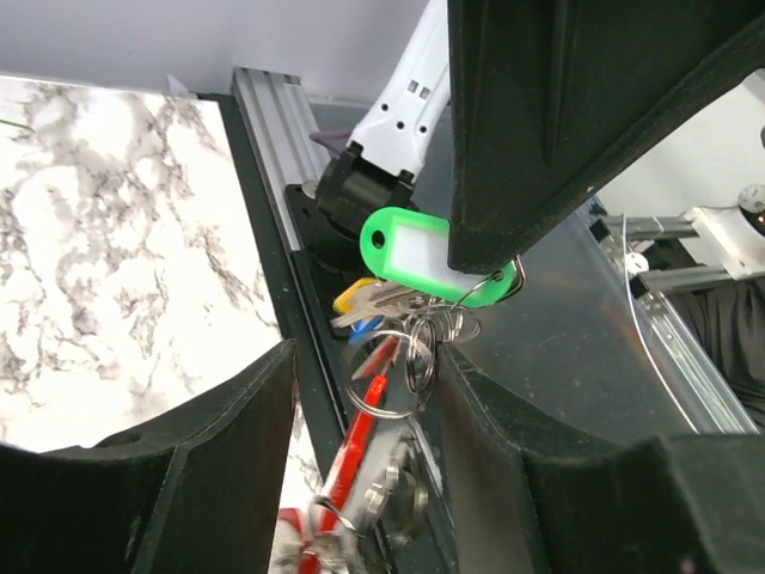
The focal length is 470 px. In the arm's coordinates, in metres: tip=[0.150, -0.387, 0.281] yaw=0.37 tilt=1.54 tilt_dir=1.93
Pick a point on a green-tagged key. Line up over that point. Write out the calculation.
Green-tagged key: at (402, 242)
Going straight down, the gripper lands at: (248, 522)
Error right in the picture ≈ -0.001 m
Error up in the picture ≈ 0.020 m
Picture right, in the arm's axes = (cos(yaw), sin(yaw)) = (cos(0.37), sin(0.37)) = (0.932, 0.362)
Picture up, in the arm's axes = (-sin(yaw), cos(yaw)) = (-0.362, 0.932)
Move = error right × picture right + error up × picture up = -0.001 × (0.932, 0.362) + 0.020 × (-0.362, 0.932) = (-0.008, 0.018) m
Target = tip + move = (0.150, -0.387) + (-0.008, 0.018) = (0.142, -0.369) m
Distance to move = √((-0.008)² + 0.018²) = 0.01970 m
Lined up before the move (within 0.02 m)? 0.01970 < 0.02, so yes
